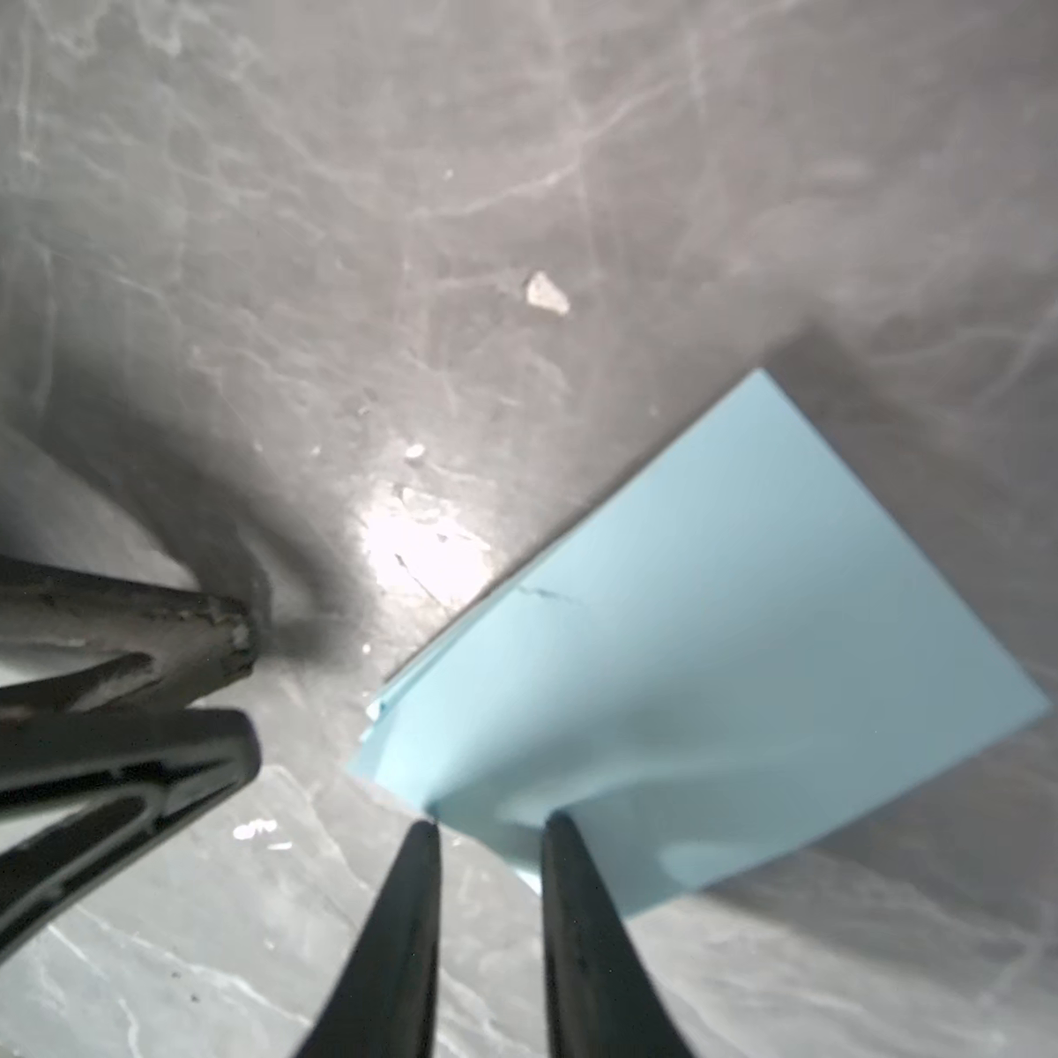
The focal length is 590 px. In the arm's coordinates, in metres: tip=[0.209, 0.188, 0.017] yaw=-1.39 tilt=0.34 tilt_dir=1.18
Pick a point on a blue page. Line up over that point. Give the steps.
Blue page: pixel (732, 666)
Spot straight below the gripper: (483, 823)
Offset right in the picture: about 0.036 m
Offset up in the picture: about 0.034 m
Picture right, in the arm's axes = (cos(yaw), sin(yaw)) = (cos(-1.39), sin(-1.39)) = (0.180, -0.984)
Picture up, in the arm's axes = (-sin(yaw), cos(yaw)) = (0.984, 0.180)
Move = offset right * picture right + offset up * picture up = 0.036 * (0.180, -0.984) + 0.034 * (0.984, 0.180) = (0.040, -0.029) m
Target = tip + move = (0.209, 0.188) + (0.040, -0.029) = (0.249, 0.159) m
Distance to move = sqrt(0.040^2 + (-0.029)^2) = 0.049 m
Lined up already (within 0.02 m)? 0.049 >= 0.02, so no
